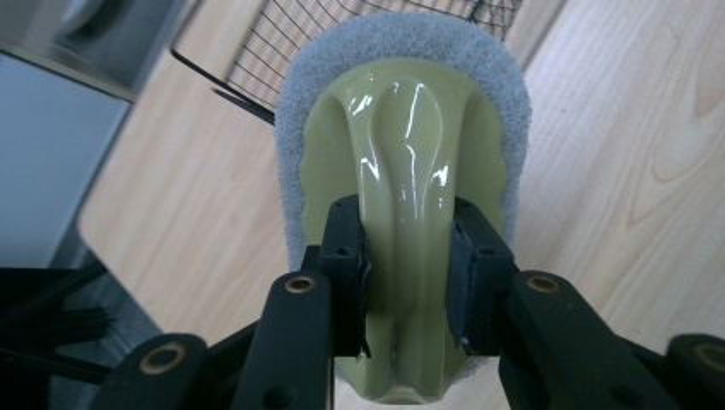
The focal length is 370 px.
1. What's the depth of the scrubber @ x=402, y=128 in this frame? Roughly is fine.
8 centimetres
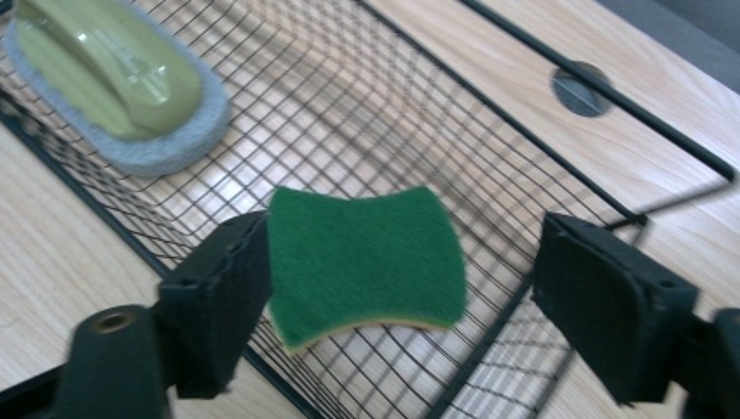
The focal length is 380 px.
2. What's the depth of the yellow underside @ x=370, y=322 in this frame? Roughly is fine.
17 centimetres
